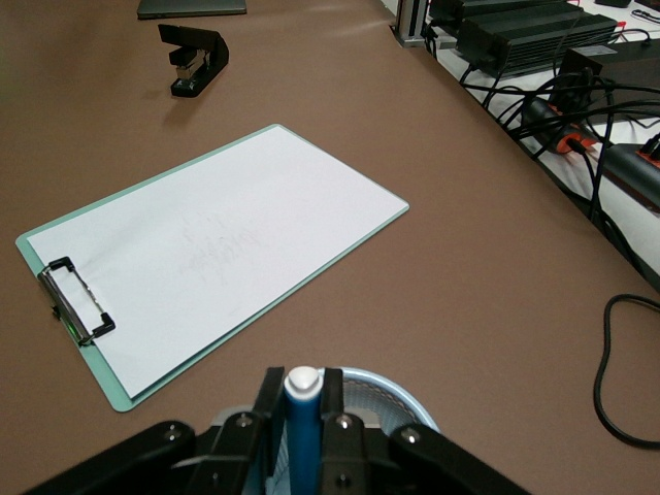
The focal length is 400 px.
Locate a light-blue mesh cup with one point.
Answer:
(396,397)

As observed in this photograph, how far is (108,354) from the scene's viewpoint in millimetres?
286

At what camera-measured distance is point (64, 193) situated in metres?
0.41

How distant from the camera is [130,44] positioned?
27.14 inches

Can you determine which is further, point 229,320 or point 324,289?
point 324,289

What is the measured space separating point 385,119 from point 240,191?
0.760 ft

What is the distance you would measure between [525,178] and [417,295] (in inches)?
8.76

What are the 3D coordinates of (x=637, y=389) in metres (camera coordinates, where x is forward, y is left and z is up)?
(0.282, -0.218, -0.100)

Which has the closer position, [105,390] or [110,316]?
[105,390]

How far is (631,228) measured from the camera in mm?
413

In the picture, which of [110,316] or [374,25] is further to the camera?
[374,25]

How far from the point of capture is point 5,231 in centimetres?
37.4

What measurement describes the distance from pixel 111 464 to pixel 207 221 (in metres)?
0.31

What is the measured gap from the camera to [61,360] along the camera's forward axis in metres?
0.29

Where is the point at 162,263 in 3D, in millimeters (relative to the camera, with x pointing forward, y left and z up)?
(348, 149, -12)

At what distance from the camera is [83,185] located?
16.71 inches

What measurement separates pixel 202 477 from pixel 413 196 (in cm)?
37.1

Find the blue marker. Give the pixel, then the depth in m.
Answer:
(303, 429), 0.145 m

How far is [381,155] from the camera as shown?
1.560ft
